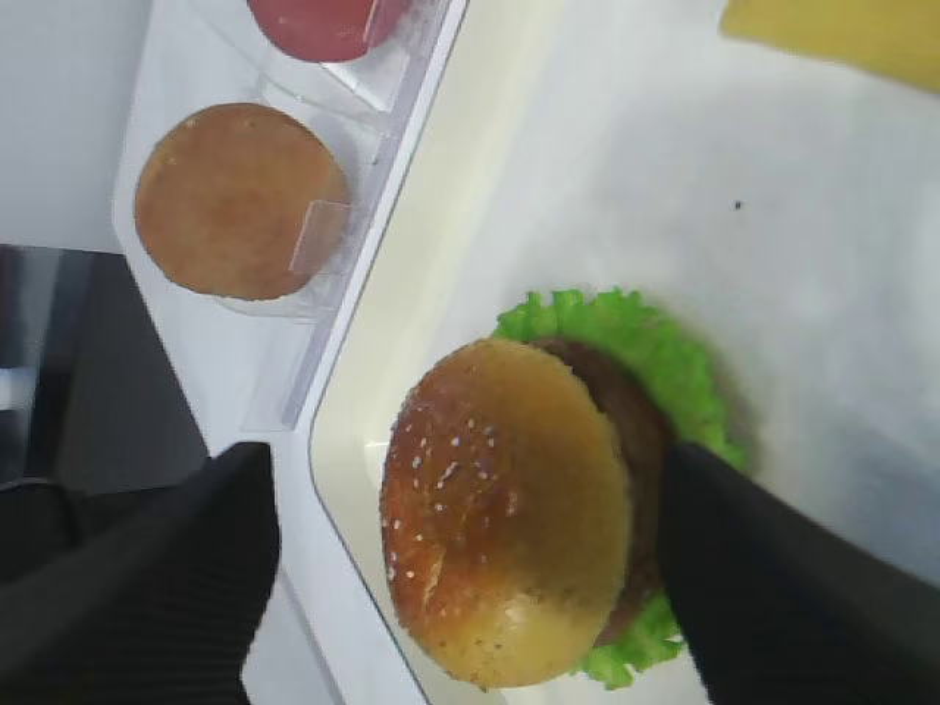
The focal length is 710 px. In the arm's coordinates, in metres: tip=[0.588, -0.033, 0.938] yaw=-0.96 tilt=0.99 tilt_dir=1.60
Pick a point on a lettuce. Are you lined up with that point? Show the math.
Lettuce: pixel (619, 323)
Going straight down, the gripper lands at: (801, 453)
Offset right in the image: about -0.043 m
Offset up in the image: about 0.036 m
Image right, in the arm's axes = (cos(yaw), sin(yaw)) = (cos(-0.96), sin(-0.96)) = (0.574, -0.819)
Image up, in the arm's axes = (-sin(yaw), cos(yaw)) = (0.819, 0.574)
Move = offset right * image right + offset up * image up = -0.043 * (0.574, -0.819) + 0.036 * (0.819, 0.574) = (0.005, 0.056) m
Target = tip + move = (0.588, -0.033) + (0.005, 0.056) = (0.593, 0.023) m
Distance to move = sqrt(0.005^2 + 0.056^2) = 0.056 m
Lined up (within 0.02 m)? 0.056 >= 0.02, so no
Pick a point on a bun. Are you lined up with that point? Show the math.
Bun: pixel (507, 507)
Going straight down, the gripper lands at: (801, 453)
Offset right in the image: about -0.034 m
Offset up in the image: about -0.013 m
Image right, in the arm's axes = (cos(yaw), sin(yaw)) = (cos(-0.96), sin(-0.96)) = (0.574, -0.819)
Image up, in the arm's axes = (-sin(yaw), cos(yaw)) = (0.819, 0.574)
Move = offset right * image right + offset up * image up = -0.034 * (0.574, -0.819) + (-0.013) * (0.819, 0.574) = (-0.030, 0.020) m
Target = tip + move = (0.588, -0.033) + (-0.030, 0.020) = (0.558, -0.013) m
Distance to move = sqrt((-0.030)^2 + 0.020^2) = 0.036 m
Lined up (within 0.02 m)? 0.036 >= 0.02, so no
